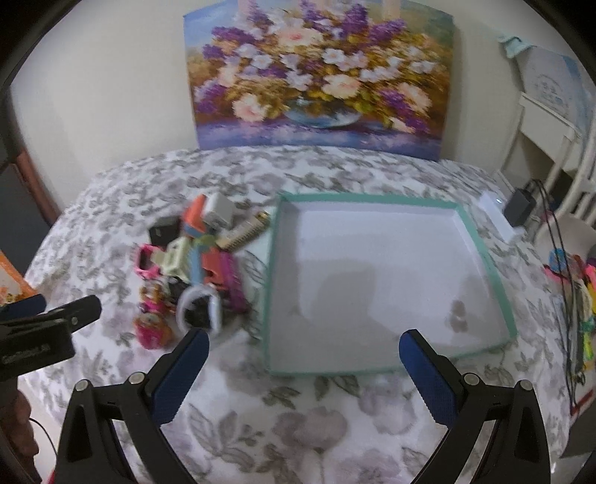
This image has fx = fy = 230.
Please compare pixel 306,371 and pixel 137,173 and say which is nearer to the camera.
=> pixel 306,371
Kindly provide the distance between pixel 158,150 and pixel 245,121.
=> 12.2 inches
distance camera pixel 266,137
=> 18.5 inches
How far from the camera would you say pixel 147,305 is?
=> 8.8 inches
how far away is pixel 158,150 from the camera in this shot
=> 20.8 inches
Pixel 245,121 — depth?
=> 17.5 inches
Checking: how far is pixel 297,232 from my camera right now?
=> 12.2 inches
Taking depth into account, what's the distance between pixel 306,371 and pixel 147,305?
=> 7.7 inches
